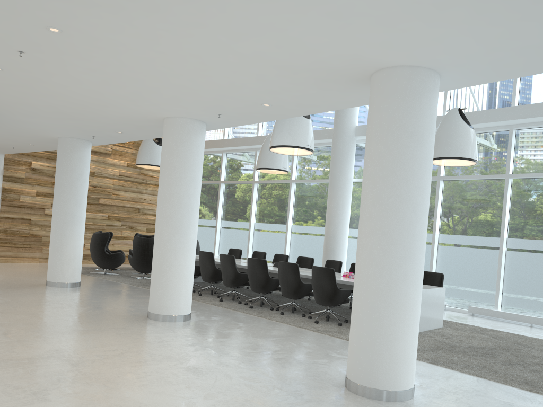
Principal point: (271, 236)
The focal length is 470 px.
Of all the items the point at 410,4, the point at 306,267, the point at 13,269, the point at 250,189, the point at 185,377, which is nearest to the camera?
the point at 410,4

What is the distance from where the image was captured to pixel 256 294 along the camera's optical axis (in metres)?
11.0

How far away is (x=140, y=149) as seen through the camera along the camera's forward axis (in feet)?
43.5

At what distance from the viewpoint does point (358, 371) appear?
4.46 meters

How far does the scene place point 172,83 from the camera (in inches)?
215

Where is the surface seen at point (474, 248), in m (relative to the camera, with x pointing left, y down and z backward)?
(-4.72, 0.30, -10.92)

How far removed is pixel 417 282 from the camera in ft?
14.4

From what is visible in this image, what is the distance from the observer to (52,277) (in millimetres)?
9681

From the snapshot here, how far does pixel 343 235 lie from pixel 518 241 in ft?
13.8

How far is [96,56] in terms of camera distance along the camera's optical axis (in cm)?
477

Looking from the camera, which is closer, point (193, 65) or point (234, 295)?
point (193, 65)

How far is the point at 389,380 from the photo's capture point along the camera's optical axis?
4332 millimetres

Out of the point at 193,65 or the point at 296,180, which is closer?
the point at 193,65

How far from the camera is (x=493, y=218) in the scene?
35.0 ft

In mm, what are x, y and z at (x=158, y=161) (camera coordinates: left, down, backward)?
(3182, -2101, -13219)

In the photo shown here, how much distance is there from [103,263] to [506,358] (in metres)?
9.73

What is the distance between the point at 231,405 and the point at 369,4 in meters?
3.25

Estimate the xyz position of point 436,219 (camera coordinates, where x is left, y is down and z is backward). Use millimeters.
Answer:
(-4015, -400, -11467)

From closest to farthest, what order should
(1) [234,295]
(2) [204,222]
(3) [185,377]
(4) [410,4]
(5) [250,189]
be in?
(4) [410,4], (3) [185,377], (1) [234,295], (5) [250,189], (2) [204,222]

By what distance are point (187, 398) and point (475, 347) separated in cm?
481

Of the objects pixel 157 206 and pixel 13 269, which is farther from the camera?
pixel 13 269

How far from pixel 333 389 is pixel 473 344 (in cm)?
368

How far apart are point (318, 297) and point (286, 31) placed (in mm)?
5078
